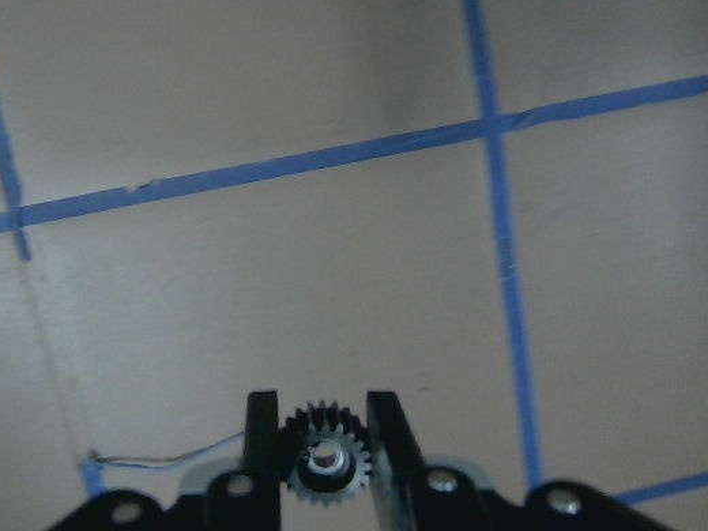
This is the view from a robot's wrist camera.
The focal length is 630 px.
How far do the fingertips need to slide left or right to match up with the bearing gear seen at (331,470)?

Right by 0.2 centimeters.

